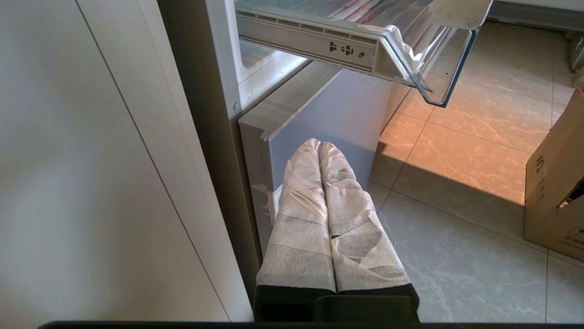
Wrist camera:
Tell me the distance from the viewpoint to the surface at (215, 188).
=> 470mm.
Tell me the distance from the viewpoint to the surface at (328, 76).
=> 445mm.
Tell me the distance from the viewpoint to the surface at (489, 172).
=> 1411mm.
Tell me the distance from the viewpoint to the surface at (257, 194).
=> 447mm.
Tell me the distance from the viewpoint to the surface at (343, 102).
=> 531mm.
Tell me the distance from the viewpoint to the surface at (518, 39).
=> 2372mm.
